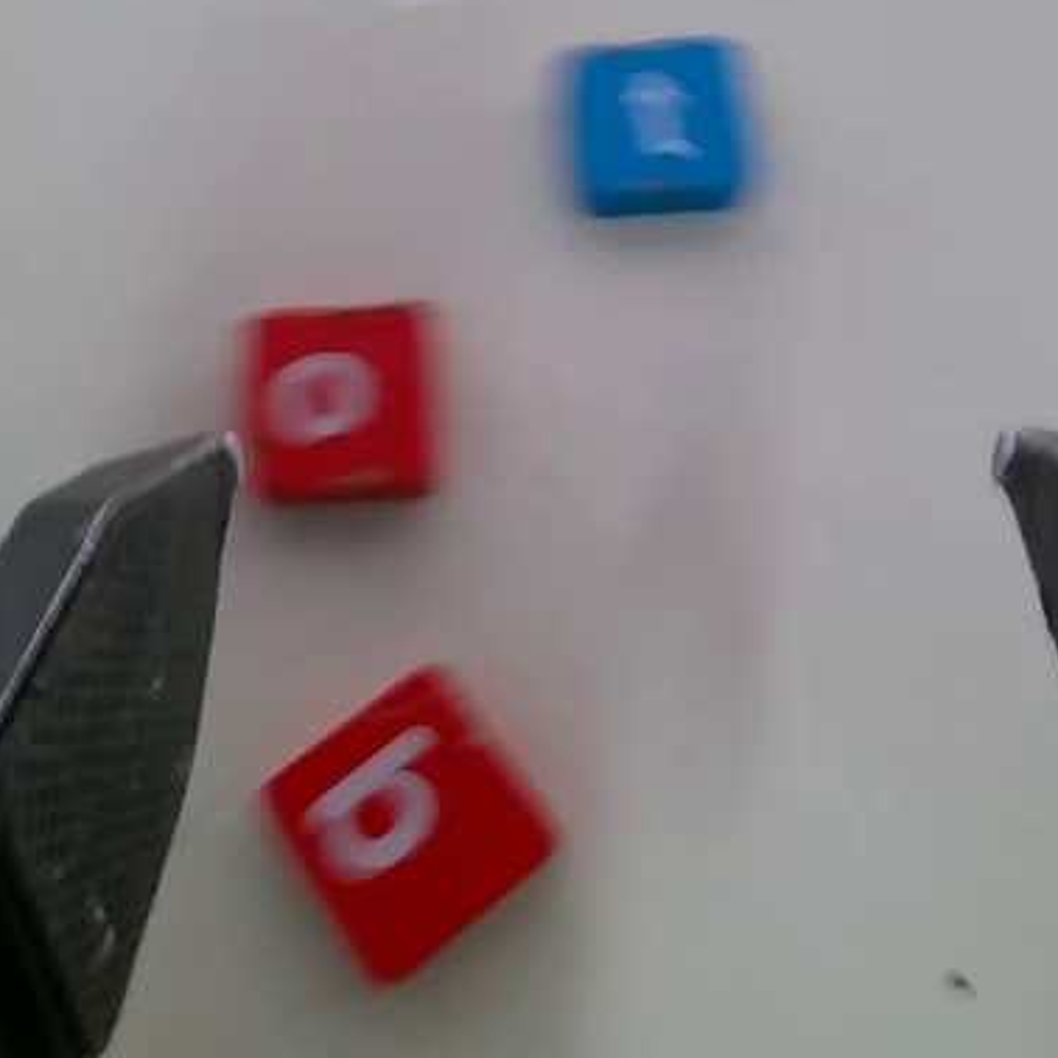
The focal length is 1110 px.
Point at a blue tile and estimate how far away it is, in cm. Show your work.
Pixel: (661, 141)
Edge pixels: (575, 132), (743, 121)
Size in the image = sqrt((743 - 575)**2 + (132 - 121)**2) = 168 px
Actual size ~ 3.0 cm
Depth = focal length * actual size / size in the image = 1110 * 3.0 / 168 = 19.8 cm
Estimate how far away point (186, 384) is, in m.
0.182
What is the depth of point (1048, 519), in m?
0.094
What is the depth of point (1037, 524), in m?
0.096
